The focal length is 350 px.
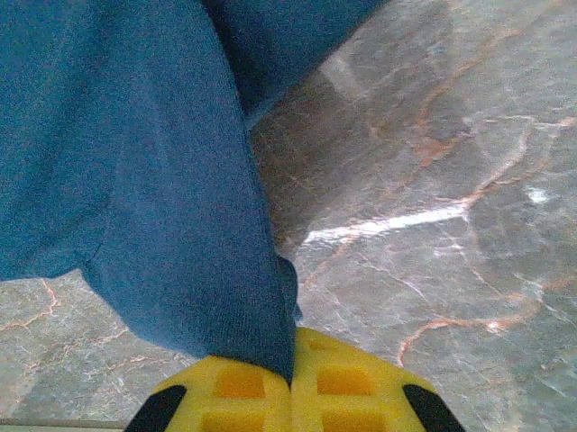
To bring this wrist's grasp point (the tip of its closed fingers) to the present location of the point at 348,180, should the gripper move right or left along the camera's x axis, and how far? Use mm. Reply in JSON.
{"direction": "right", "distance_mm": 24}

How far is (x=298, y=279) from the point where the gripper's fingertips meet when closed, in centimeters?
9.2

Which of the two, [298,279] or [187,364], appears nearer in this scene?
[298,279]

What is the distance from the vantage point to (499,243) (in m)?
0.148

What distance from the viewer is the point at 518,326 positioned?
6.35 inches

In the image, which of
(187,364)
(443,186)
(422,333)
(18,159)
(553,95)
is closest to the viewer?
(553,95)

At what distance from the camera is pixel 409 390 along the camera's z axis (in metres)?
0.062

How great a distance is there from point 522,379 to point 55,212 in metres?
0.276

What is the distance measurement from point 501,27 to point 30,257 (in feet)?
0.930

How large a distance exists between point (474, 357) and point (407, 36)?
0.153 meters

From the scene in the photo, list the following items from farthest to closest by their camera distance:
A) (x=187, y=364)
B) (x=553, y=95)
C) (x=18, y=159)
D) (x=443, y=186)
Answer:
1. (x=187, y=364)
2. (x=18, y=159)
3. (x=443, y=186)
4. (x=553, y=95)

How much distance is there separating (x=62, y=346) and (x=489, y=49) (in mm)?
337

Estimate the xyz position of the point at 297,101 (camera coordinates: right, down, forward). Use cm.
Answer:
(0.2, -4.7, 14.7)

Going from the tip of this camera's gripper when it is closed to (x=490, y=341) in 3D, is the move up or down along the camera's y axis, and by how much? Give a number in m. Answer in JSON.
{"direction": "down", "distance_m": 0.027}

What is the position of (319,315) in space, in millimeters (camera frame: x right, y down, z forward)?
(15, 56, 191)

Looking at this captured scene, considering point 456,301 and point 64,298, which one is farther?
point 64,298

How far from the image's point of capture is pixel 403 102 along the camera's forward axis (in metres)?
0.136

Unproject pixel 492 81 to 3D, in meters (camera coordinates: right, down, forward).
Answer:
(0.072, -0.047, 0.125)

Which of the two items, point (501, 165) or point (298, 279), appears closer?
point (501, 165)

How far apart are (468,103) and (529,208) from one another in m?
0.049

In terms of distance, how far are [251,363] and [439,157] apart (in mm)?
110

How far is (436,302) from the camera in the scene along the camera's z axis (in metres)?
0.168

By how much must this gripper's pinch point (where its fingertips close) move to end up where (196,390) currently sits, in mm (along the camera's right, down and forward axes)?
(-18, -4, -31)

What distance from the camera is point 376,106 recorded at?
0.139 meters

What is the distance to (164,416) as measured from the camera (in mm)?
55

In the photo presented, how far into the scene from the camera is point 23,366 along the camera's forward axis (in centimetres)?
30.7

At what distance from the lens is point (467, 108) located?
13.1 cm
